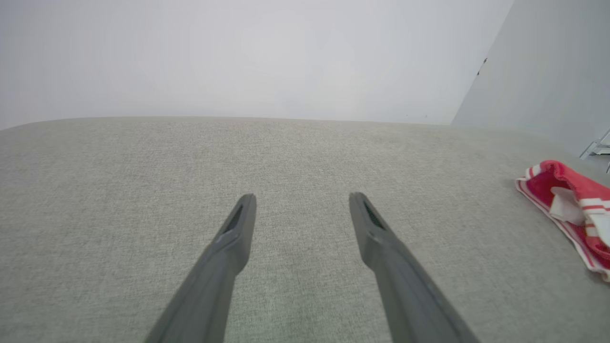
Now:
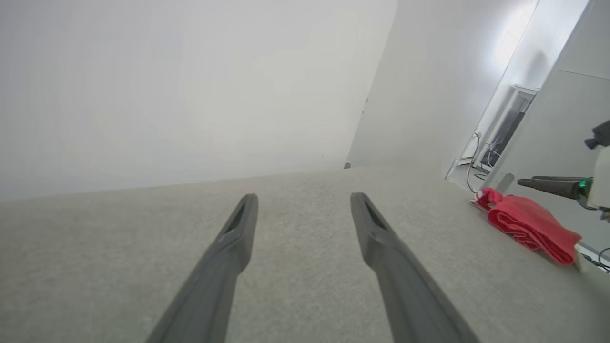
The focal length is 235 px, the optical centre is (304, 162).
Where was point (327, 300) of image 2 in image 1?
[430, 186]
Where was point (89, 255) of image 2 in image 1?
[281, 139]
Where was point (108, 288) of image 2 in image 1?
[297, 154]
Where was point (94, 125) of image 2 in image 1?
[259, 74]
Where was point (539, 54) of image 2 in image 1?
out of view
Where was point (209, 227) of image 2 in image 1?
[345, 138]
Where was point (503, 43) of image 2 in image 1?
out of view
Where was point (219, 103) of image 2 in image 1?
[343, 59]
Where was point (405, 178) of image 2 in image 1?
[516, 136]
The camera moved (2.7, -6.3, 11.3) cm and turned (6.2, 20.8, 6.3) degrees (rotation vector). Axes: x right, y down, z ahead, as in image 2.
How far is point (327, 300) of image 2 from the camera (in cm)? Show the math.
Same point in image 1: (430, 186)
Lens distortion: small
Corrected for the turn = (430, 186) rotated by (-6.2, -20.8, -6.3) degrees = (338, 200)
Shift in y = 200 - 300 = -100 px
Pixels from centre = 200 - 162 = 38 px
Depth = (focal length * move down - pixels from centre * move ahead) / shift = (235 * (-6.3) - 38 * 11.3) / (-100) = (-1480.5 - 429.4) / (-100) = -1909.9 / (-100) = 19.1 cm
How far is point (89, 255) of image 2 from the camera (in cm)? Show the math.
Same point in image 1: (281, 139)
Lens distortion: too large to triangulate
Estimated depth ≈ 18.0 cm
